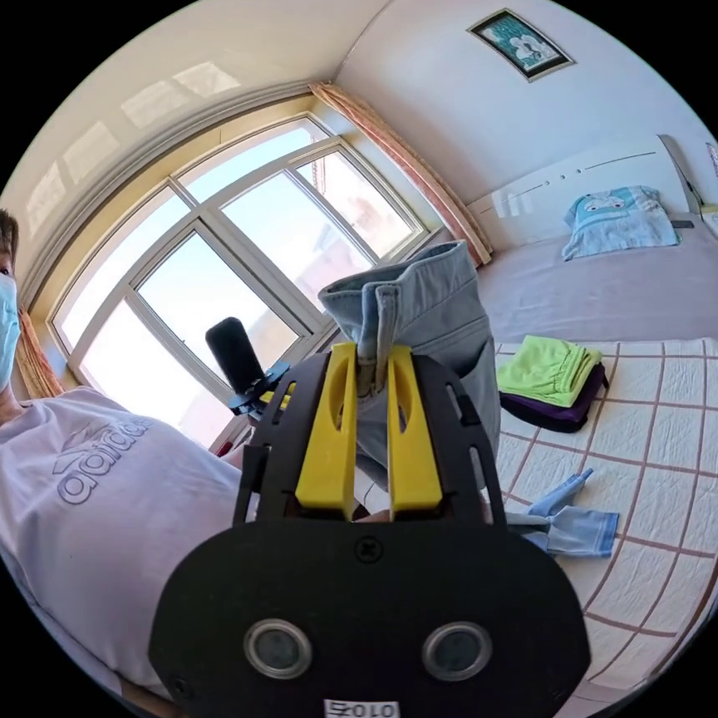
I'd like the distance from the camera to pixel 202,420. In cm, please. Maybe 140.2 centimeters.
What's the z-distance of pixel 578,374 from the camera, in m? Close to 0.576 meters.
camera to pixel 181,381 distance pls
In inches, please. That's 53.3 inches.
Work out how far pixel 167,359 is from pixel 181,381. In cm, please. Looks like 18.9 centimeters.
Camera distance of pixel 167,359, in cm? That's 131.4 centimeters.
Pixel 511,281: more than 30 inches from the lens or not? yes
